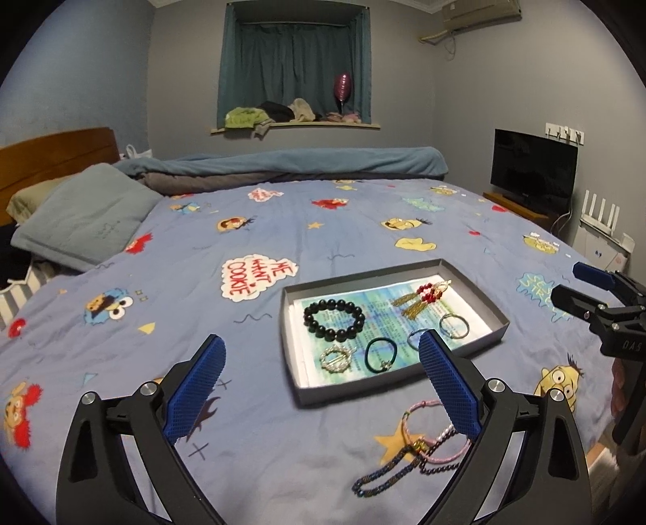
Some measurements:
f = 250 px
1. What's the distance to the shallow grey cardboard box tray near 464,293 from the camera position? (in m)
Estimated at 0.366 metres.
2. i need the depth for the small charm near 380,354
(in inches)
About 11.7 inches from the camera.
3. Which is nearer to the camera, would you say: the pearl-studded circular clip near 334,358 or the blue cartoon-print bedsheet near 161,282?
The pearl-studded circular clip is nearer.
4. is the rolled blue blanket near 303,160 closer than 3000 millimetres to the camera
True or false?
True.
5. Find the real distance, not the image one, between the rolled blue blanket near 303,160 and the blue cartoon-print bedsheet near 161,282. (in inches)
My estimate is 37.7 inches.
